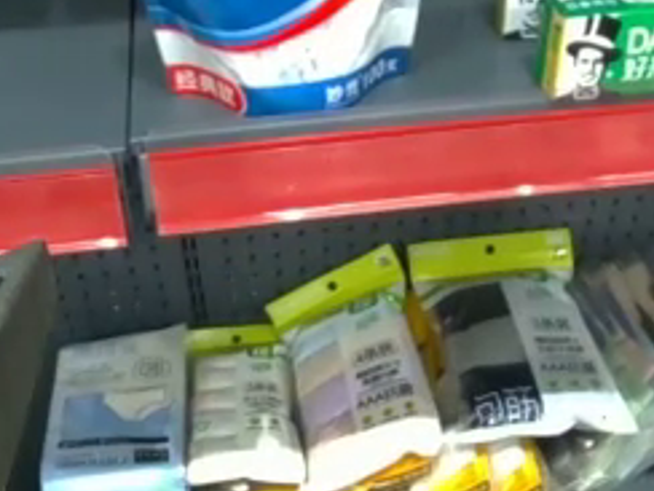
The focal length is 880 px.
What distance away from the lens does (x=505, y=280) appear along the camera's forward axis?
0.824 metres

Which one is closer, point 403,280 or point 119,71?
point 119,71

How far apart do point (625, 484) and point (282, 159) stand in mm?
503

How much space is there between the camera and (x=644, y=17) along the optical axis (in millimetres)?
414

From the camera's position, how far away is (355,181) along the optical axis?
42.2 centimetres

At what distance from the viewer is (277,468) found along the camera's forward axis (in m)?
0.732

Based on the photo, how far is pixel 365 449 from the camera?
0.721 meters

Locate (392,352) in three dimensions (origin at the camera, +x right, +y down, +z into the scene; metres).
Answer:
(0.059, 0.095, 0.776)

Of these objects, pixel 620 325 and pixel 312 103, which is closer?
pixel 312 103

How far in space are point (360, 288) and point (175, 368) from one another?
0.188 metres

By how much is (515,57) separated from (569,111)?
55mm

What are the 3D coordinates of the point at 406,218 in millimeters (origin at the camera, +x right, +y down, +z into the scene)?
(78, -25, 864)

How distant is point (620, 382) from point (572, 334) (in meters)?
0.060

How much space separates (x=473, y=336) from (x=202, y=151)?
1.390 ft

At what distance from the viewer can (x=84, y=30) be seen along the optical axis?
522 millimetres

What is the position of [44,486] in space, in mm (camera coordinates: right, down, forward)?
(-232, 198, 712)

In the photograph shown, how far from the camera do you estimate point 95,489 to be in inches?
28.18

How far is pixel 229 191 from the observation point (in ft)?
1.366

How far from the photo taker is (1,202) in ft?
1.340

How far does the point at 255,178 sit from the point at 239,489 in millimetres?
407
